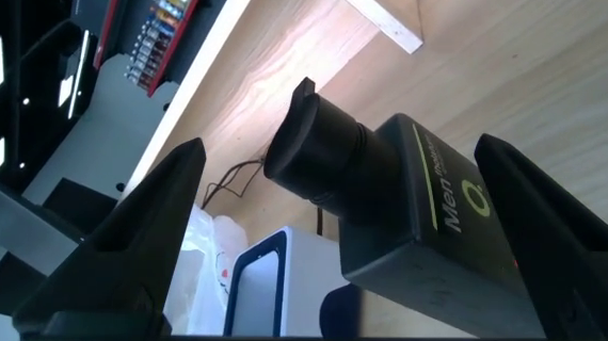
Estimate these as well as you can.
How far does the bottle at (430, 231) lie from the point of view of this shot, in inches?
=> 3.8
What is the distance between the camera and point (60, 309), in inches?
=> 2.5
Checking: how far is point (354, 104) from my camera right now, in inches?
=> 16.0
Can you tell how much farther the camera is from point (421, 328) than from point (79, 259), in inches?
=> 5.0
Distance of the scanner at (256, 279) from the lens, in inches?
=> 10.1
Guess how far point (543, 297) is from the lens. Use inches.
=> 3.2
